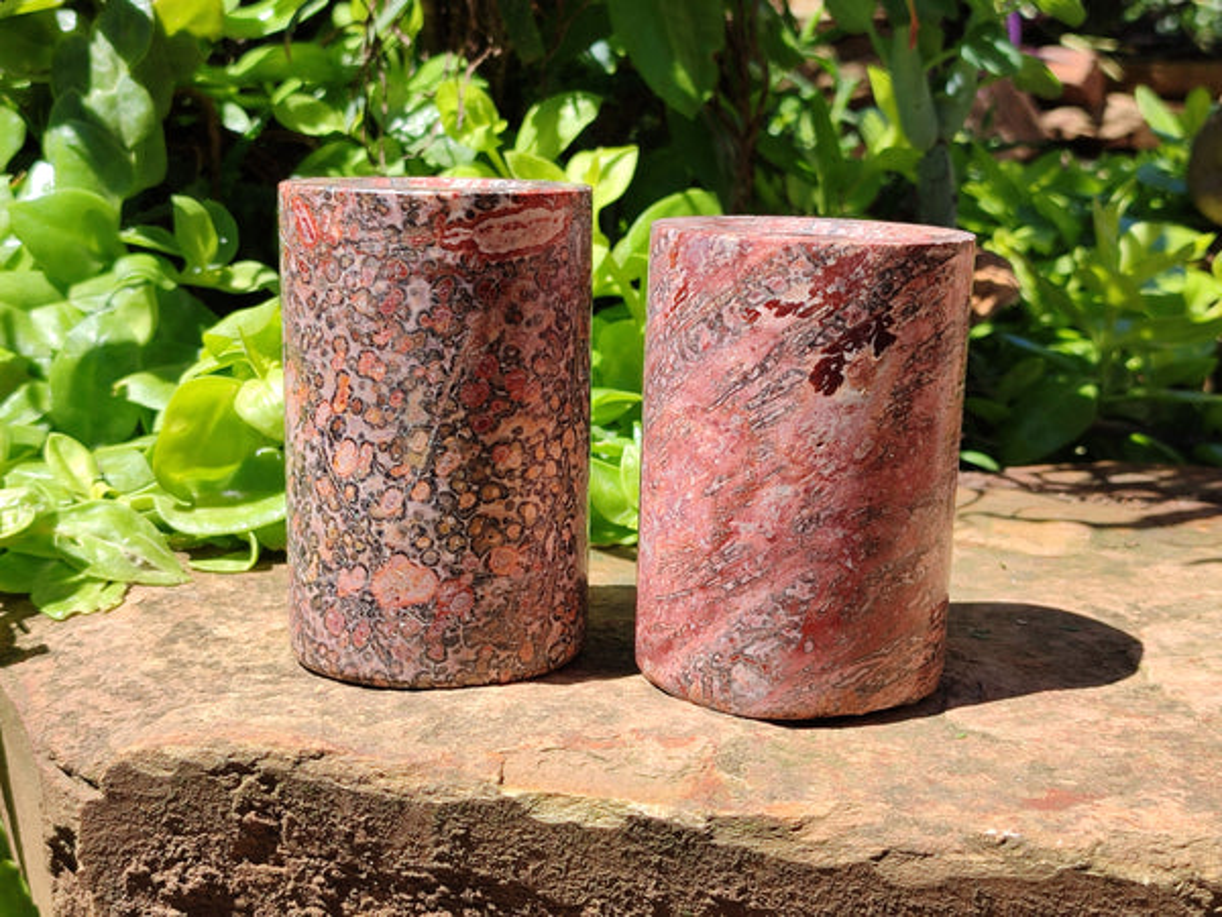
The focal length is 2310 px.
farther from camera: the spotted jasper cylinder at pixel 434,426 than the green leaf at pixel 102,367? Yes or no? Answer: no
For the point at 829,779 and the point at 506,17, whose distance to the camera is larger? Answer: the point at 506,17
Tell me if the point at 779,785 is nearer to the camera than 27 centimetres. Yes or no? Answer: no
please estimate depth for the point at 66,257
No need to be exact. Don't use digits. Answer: fifty-seven centimetres
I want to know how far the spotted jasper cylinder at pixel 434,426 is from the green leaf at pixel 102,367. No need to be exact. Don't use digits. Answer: fourteen centimetres
